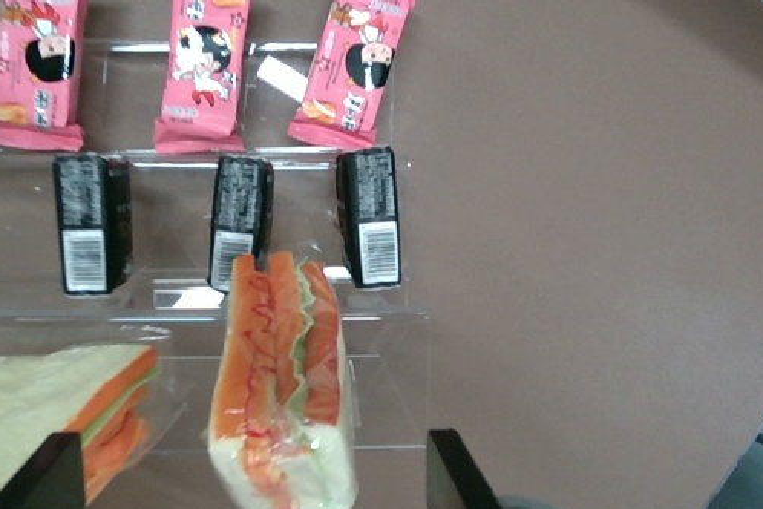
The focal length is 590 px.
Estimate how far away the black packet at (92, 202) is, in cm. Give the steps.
True span ≈ 7.3 cm
Endpoints: (90, 153), (97, 294)
Span in the image = √((97 - 90)² + (294 - 153)²) = 141 px
Depth = focal length × true span / span in the image = 590 × 7.3 / 141 = 30.5 cm
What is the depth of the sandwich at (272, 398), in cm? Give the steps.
True span ≈ 5.1 cm
Endpoints: (212, 402), (350, 394)
Span in the image = √((350 - 212)² + (402 - 394)²) = 138 px
Depth = focal length × true span / span in the image = 590 × 5.1 / 138 = 21.8 cm
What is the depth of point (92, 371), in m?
0.273
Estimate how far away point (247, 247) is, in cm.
30.7
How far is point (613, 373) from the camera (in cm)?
47.3
